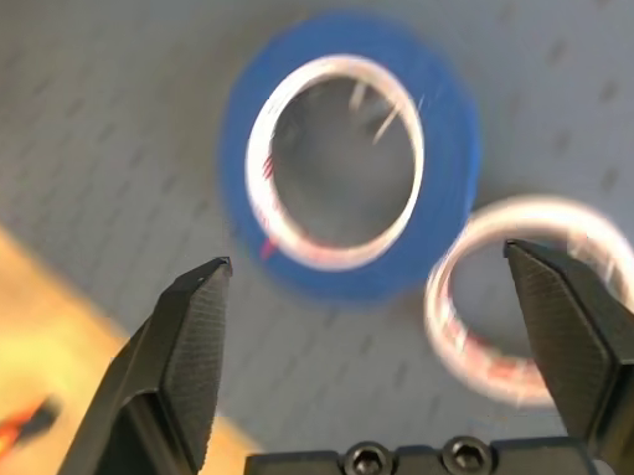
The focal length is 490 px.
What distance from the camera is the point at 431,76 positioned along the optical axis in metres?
0.217

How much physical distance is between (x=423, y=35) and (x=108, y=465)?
0.217 m

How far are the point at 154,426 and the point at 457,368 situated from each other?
0.239 m

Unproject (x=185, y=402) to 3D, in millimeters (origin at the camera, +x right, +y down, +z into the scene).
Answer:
(-24, 30, 91)

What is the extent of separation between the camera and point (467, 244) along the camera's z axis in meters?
0.248

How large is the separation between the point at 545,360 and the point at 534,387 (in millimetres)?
181

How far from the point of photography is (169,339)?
9.1cm

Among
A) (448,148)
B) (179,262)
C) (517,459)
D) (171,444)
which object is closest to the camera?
(517,459)

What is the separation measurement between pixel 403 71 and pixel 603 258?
137mm

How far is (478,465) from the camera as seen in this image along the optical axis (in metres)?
0.064

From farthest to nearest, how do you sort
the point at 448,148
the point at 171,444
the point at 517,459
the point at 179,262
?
the point at 179,262 → the point at 448,148 → the point at 171,444 → the point at 517,459

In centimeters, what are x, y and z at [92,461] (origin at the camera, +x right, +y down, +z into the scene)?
(-3.2, 3.2, 7.0)

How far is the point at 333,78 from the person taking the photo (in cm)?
24.4

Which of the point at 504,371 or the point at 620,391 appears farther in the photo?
the point at 504,371

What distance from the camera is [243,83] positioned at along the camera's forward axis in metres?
0.233

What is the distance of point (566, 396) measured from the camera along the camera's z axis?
0.097 metres

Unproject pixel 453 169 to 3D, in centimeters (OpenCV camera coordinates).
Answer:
(6.3, -3.1, 22.0)

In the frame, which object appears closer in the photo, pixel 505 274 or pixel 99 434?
pixel 99 434

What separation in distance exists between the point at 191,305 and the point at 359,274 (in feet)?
0.485

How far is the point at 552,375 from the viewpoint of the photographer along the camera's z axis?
10.3 centimetres

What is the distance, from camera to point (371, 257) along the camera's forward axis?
237 millimetres

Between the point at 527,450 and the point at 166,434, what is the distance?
0.059 m
